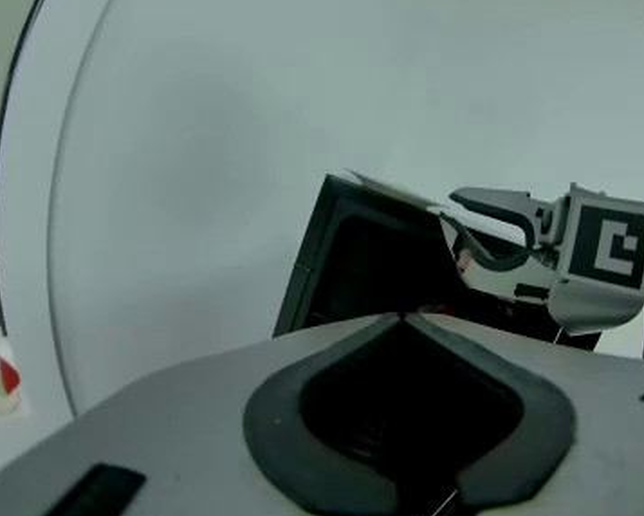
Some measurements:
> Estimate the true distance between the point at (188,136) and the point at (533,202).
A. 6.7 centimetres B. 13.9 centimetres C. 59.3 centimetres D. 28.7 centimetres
C
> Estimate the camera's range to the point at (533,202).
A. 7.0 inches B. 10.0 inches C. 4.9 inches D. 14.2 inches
A
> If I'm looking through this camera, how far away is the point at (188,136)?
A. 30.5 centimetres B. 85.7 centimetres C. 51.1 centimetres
C
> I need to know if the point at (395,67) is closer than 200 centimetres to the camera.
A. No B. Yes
B
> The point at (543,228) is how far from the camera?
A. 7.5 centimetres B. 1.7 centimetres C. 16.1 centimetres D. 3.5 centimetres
C
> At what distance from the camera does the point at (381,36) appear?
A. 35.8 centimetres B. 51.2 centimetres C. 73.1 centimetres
C
